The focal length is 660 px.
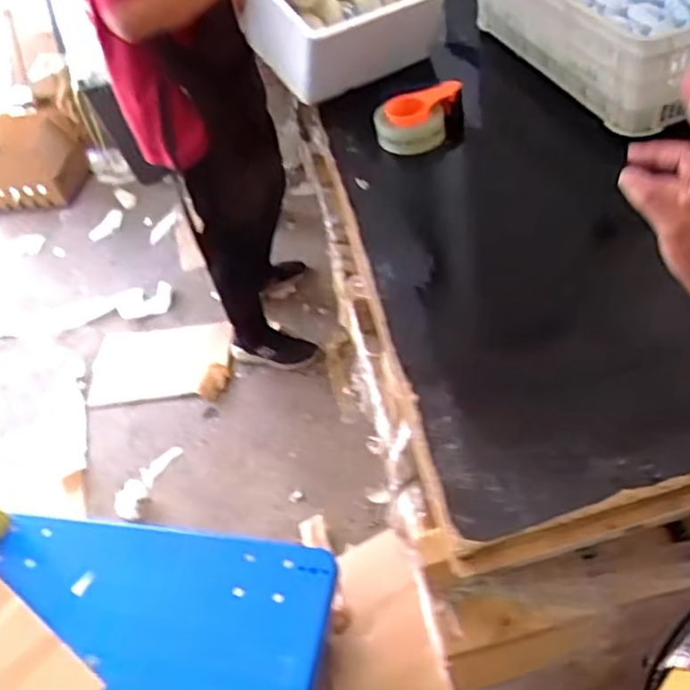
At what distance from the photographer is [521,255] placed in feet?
5.244

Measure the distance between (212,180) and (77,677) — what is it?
106.8 centimetres

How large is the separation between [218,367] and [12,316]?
0.828 meters

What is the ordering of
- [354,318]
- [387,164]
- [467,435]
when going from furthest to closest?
[387,164] → [354,318] → [467,435]

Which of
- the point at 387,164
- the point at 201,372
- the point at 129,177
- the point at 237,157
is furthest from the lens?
the point at 129,177

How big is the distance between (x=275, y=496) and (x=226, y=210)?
73.0 centimetres

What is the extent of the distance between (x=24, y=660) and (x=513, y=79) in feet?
4.698

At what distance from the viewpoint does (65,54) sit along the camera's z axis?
2.533 metres

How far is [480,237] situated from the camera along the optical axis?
1.521 meters

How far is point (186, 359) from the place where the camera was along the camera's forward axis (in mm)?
2046

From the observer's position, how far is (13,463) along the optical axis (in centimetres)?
190.4

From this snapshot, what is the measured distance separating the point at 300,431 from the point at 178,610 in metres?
0.580

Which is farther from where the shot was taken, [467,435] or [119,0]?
[119,0]

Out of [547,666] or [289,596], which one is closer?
[547,666]

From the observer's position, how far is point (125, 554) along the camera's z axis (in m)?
1.436

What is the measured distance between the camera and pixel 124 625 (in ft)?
4.401

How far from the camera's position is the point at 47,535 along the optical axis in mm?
1502

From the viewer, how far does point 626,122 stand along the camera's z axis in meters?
1.092

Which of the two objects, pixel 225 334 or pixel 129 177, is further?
pixel 129 177

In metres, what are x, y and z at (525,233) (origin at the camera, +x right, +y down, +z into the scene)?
(0.413, -0.255, 1.482)

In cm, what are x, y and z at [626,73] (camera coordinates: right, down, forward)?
(46.8, -45.1, 105.6)

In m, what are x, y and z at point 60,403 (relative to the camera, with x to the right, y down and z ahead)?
(-0.823, 0.169, 2.029)

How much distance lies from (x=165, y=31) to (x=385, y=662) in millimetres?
1322
